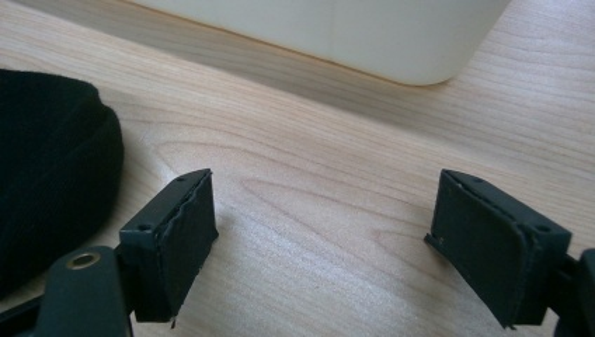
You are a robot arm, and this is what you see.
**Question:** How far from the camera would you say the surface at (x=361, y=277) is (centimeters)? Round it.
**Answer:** about 9 centimeters

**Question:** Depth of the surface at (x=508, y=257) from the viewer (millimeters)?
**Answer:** about 62 millimeters

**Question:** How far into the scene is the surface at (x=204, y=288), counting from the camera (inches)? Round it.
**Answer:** about 4 inches

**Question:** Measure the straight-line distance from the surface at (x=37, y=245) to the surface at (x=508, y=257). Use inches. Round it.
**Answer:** about 5 inches

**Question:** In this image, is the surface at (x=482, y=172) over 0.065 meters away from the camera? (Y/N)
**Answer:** Y

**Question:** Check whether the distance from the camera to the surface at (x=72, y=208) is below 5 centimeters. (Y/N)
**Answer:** N

